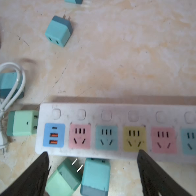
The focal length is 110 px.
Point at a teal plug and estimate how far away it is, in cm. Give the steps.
Pixel: (96, 176)
Endpoints: (82, 176), (109, 179)
Size in the image = √((109 − 82)² + (179 − 176)²) = 27 px
Physical size ≈ 4.1 cm
Depth = focal length × physical size ÷ size in the image = 110 × 4.1 ÷ 27 = 16.7 cm
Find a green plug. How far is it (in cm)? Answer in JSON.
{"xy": [63, 178], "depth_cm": 16.7}
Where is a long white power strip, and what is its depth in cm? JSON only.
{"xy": [133, 116], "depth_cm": 17.1}
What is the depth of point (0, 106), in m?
0.188
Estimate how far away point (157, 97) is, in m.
0.204
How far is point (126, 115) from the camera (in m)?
0.173
